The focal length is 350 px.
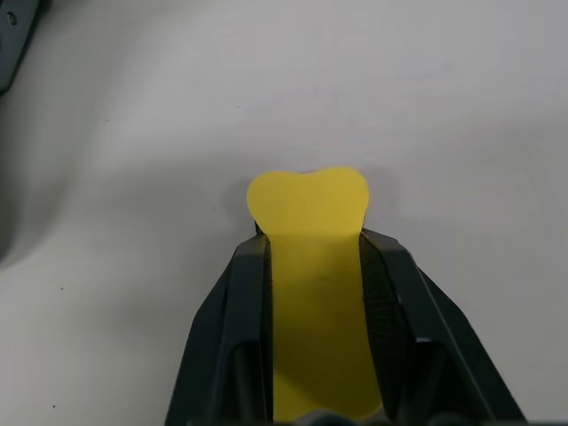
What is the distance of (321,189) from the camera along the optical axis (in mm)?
101

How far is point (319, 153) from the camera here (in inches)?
5.00

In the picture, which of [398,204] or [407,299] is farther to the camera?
[398,204]

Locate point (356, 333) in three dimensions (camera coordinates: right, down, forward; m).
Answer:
(0.019, 0.030, 0.087)

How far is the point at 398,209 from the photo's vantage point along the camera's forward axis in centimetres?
11.7

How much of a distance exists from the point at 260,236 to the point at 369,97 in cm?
7.9

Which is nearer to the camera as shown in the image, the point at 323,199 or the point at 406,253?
the point at 406,253

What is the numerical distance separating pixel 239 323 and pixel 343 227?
44 millimetres

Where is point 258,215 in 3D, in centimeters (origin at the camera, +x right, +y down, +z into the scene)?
(-0.6, 0.1, 9.7)

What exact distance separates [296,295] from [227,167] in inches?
2.27

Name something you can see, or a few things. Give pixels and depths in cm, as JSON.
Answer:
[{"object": "yellow eraser", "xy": [310, 200], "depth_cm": 9.9}]

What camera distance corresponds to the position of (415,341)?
61 mm

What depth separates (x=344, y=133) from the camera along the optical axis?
130mm

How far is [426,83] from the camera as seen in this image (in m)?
0.138

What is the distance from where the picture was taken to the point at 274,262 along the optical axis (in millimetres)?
92

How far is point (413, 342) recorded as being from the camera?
0.201 feet

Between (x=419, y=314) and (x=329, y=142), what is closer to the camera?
(x=419, y=314)
